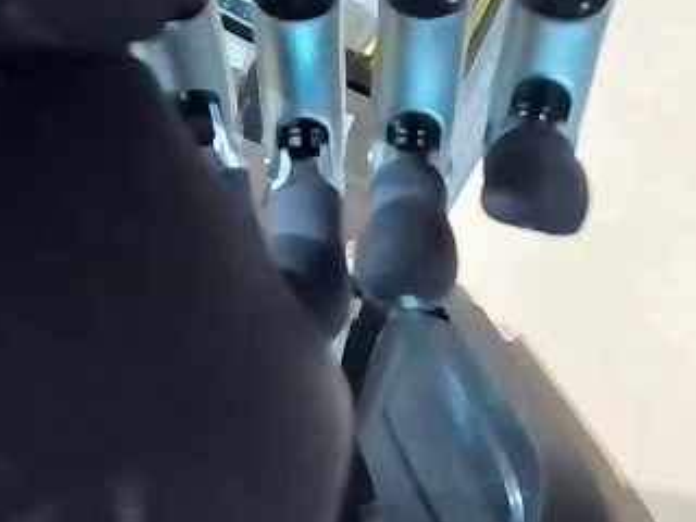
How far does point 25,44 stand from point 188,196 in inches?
0.78

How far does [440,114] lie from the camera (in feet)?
0.374

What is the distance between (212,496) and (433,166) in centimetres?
6.7

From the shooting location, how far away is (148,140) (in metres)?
0.065

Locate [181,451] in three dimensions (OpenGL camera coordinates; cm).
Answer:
(-1.5, -1.7, -6.3)

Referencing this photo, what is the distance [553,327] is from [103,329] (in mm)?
308

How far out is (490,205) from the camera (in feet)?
0.365

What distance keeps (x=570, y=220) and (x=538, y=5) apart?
0.108 ft

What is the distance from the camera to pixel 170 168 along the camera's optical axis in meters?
0.066

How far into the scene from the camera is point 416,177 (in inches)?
4.35

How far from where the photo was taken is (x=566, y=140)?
0.109 metres

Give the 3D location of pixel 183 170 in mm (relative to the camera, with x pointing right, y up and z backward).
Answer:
(-16, 9, -67)

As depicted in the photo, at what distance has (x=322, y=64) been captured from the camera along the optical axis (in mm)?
113

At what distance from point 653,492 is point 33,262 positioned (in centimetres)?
26.1

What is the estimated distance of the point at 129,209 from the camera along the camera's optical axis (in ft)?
0.203

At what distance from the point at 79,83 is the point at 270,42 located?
0.177ft

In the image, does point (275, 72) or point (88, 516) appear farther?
point (275, 72)

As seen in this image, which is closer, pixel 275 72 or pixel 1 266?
pixel 1 266

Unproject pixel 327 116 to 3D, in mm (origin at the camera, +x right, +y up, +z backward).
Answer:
(-4, 25, -119)

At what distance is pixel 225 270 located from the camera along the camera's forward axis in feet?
0.224
